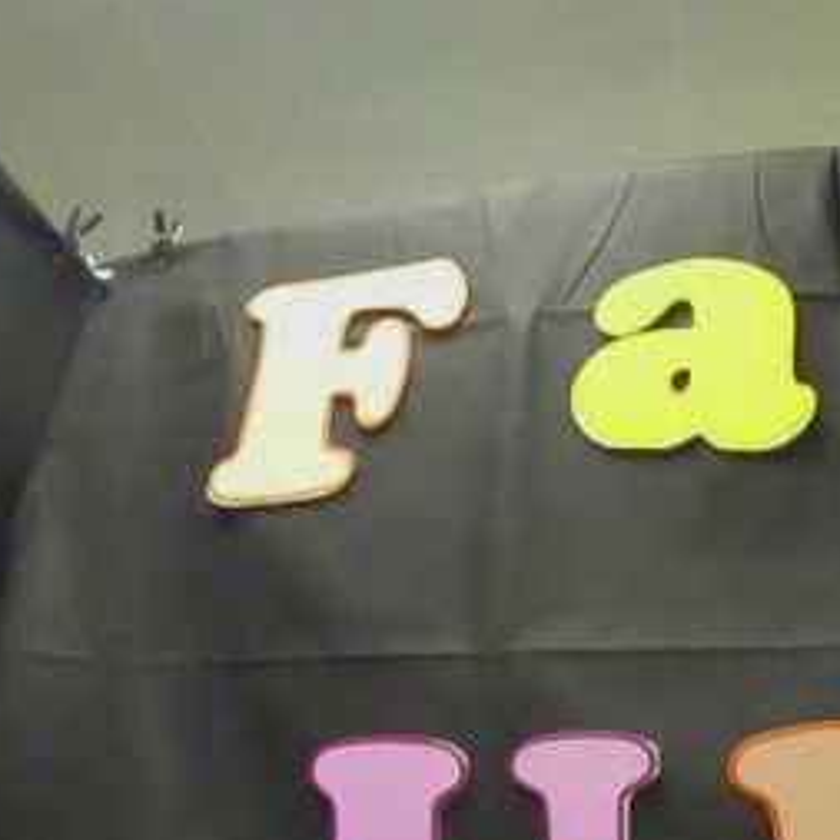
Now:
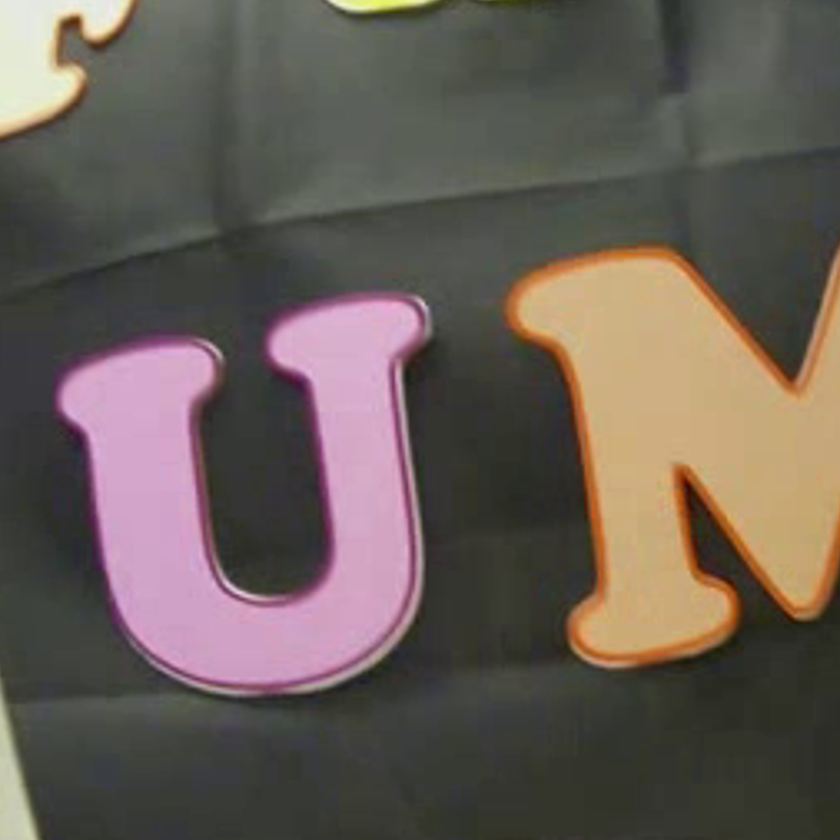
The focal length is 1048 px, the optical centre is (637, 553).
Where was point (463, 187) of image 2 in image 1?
[695, 640]
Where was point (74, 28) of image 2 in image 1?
[346, 407]
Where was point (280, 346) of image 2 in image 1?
[522, 765]
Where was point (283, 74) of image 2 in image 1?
[539, 498]
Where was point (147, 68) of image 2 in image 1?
[414, 465]
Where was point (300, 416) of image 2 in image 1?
[534, 826]
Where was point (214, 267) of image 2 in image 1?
[466, 679]
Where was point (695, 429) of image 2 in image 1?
out of view
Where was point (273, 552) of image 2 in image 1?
out of view
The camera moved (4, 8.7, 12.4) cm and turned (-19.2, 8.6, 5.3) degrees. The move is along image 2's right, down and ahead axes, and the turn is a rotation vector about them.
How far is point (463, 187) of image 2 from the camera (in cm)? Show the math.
Match in image 1: (695, 640)
Lens distortion: too large to triangulate
Depth ≈ 71.4 cm
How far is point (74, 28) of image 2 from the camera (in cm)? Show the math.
Match in image 1: (346, 407)
Lens distortion: too large to triangulate
Depth ≈ 75.3 cm
